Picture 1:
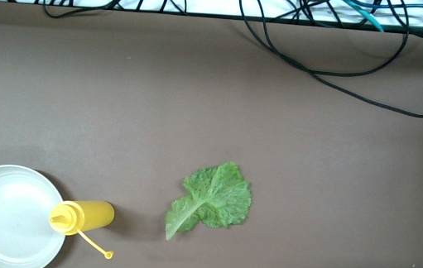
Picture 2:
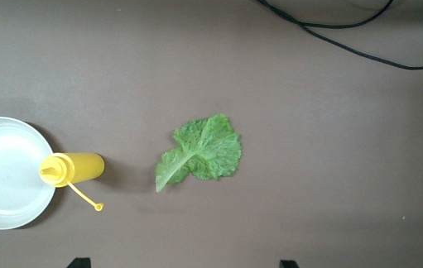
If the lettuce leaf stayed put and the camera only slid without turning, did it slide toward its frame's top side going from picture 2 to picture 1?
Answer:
Yes.
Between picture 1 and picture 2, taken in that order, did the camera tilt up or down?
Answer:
Down.
